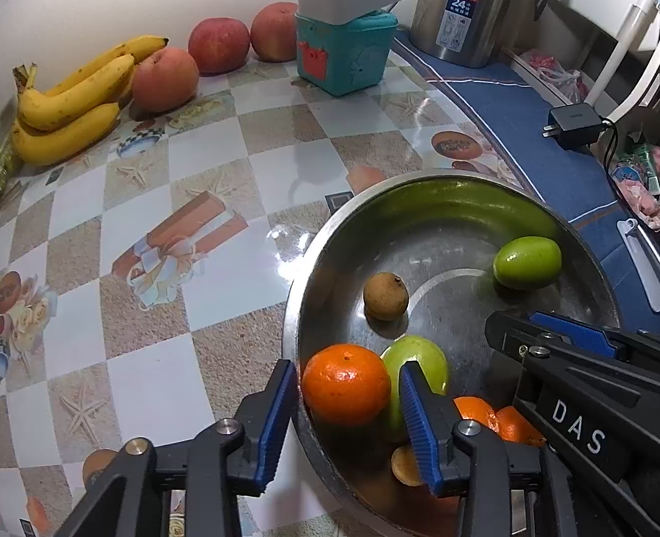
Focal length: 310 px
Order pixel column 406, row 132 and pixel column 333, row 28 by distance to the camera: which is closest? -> pixel column 333, row 28
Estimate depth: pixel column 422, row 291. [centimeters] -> 19.2 cm
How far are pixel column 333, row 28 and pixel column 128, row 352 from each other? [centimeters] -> 29.1 cm
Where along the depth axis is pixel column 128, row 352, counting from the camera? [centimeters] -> 16.3 cm
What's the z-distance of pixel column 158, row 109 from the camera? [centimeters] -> 25.4 cm
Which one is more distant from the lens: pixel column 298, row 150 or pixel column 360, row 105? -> pixel column 360, row 105
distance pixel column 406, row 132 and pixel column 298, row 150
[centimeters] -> 10.0 cm
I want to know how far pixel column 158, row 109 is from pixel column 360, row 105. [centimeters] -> 20.5 cm
